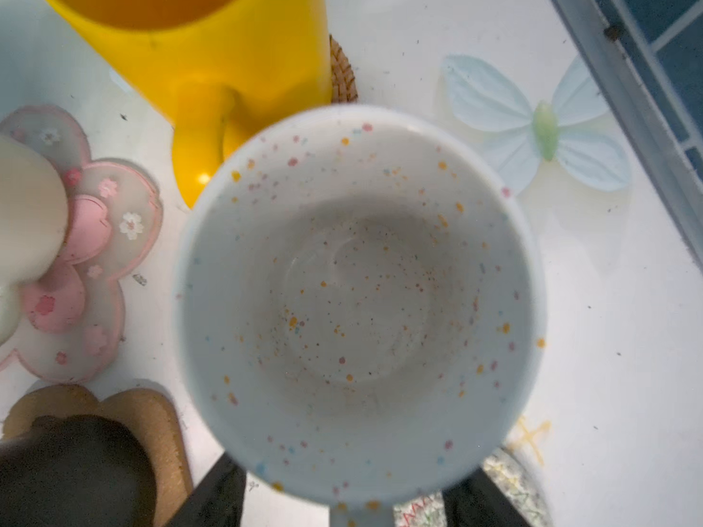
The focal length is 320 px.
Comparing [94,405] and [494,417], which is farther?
[94,405]

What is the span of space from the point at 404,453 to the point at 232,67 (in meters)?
0.110

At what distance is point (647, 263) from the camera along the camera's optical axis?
18.1 cm

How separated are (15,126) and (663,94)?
42.3 centimetres

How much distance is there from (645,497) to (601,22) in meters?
0.289

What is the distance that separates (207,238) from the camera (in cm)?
8.0

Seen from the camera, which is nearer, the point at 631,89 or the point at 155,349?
the point at 155,349

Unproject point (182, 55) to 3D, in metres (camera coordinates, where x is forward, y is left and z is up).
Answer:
(0.084, 0.045, 0.052)

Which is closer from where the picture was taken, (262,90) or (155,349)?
(262,90)

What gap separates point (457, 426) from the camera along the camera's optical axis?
8.3 cm

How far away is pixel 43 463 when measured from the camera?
119 mm

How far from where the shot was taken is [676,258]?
18.2cm

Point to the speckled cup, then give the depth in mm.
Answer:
(359, 297), 172 mm

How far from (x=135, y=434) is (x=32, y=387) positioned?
0.234 feet

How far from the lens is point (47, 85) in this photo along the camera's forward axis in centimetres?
19.1

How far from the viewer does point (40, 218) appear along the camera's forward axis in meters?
0.155

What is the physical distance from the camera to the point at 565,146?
18.8 centimetres

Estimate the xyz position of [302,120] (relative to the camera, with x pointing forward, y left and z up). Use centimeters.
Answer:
(7.8, 1.2, 3.2)
